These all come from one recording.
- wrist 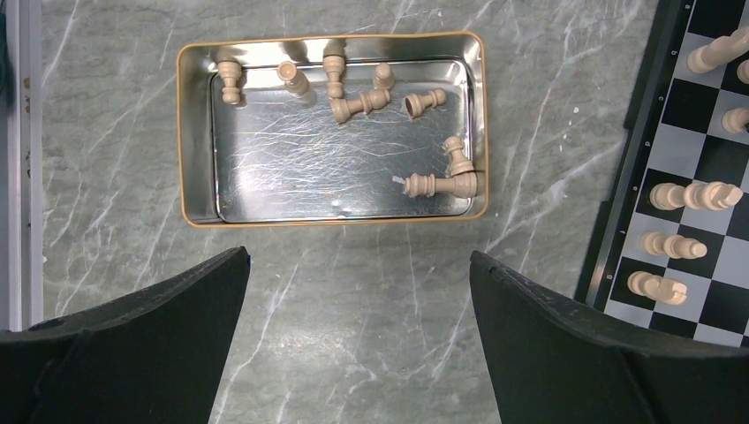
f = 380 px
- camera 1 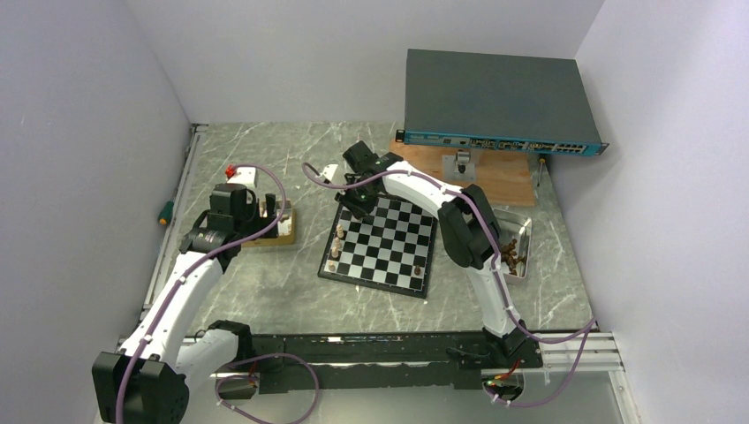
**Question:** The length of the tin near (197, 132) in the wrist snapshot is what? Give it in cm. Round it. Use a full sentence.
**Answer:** Lengthwise, the tin near (197, 132) in the wrist snapshot comes in at around 19 cm.

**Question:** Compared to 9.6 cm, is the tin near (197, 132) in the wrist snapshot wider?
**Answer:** Yes

